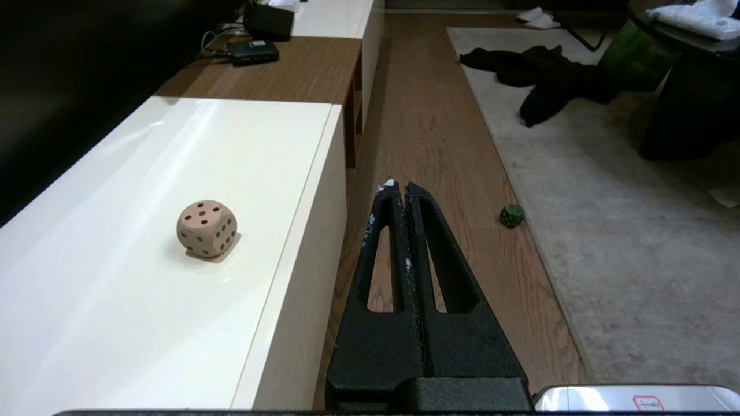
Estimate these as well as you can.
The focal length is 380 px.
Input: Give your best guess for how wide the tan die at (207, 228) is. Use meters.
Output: Roughly 0.062 meters
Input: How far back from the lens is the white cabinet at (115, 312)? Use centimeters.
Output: Roughly 36.7 centimeters
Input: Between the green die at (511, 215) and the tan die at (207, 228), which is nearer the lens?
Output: The tan die
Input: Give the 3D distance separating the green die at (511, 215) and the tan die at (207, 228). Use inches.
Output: Roughly 32.8 inches
